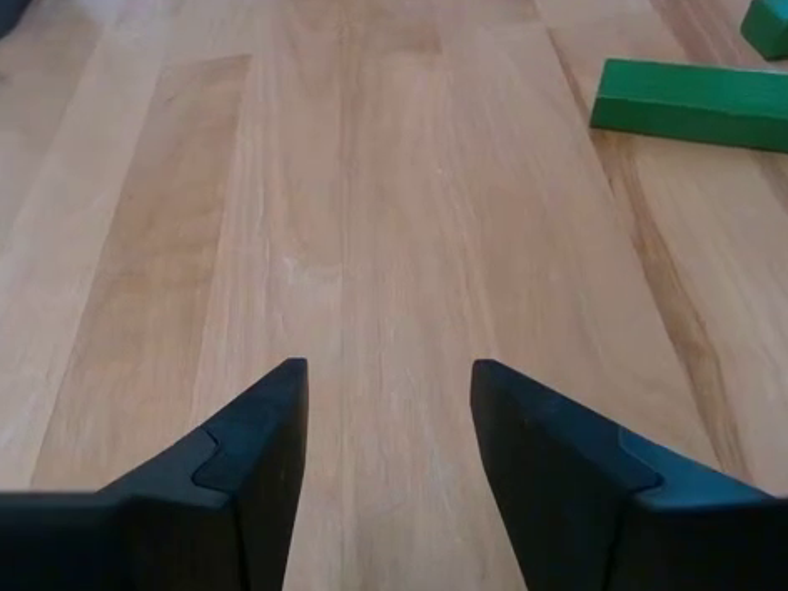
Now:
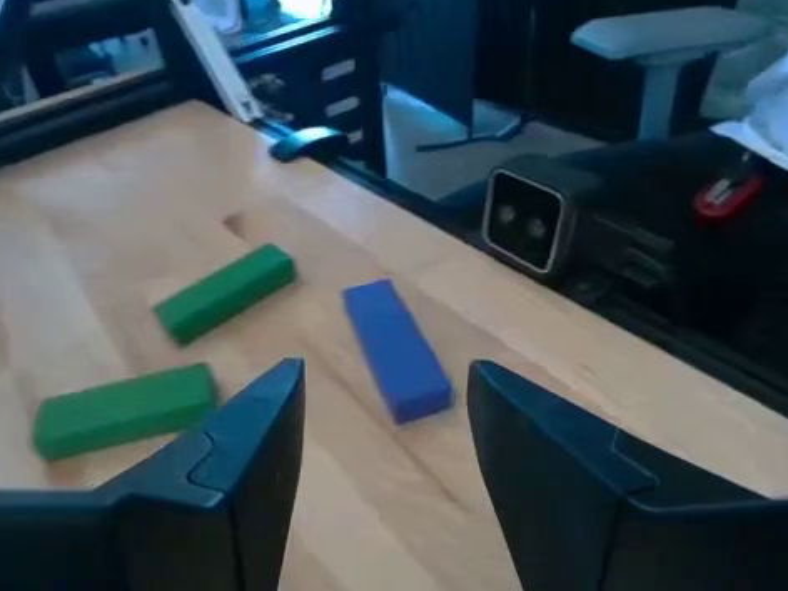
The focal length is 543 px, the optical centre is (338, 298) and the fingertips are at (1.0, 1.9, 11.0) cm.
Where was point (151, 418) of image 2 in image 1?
[750, 120]
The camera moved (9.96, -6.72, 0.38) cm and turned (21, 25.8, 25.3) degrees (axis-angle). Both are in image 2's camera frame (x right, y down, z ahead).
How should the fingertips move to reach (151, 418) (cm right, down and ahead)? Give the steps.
Match in image 1: (750, 120)
Lens distortion: small
Corrected for the turn = (750, 120) rotated by (-21, -25.8, -25.3) degrees = (390, 259)
Parallax in x = 390 - 151 = 239 px
Pixels from centre = 390 - 338 = 52 px
Depth = (focal length * move right - pixels from centre * move ahead) / parallax = (543 * 9.96 - 52 * 0.38) / 239 = (5408.28 - 19.76) / 239 = 5388.52 / 239 = 22.5 cm
Right of the camera = (x - centre x) * depth / focal length = (151 - 338) * 22.5 / 543 = -7.7 cm
Down from the camera = (y - centre y) * depth / focal length = (418 - 298) * 22.5 / 543 = 5.0 cm
From the fingertips = (right, down, depth) - fingertips = (-7.7, 5.0, 22.5) - (1.0, 1.9, 11.0) = (-8.7, 3.1, 11.5) cm
Between the fingers? no
